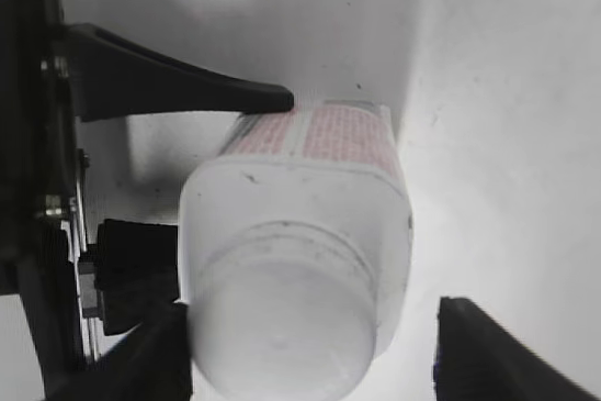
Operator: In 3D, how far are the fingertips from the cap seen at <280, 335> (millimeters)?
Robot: 18 millimeters
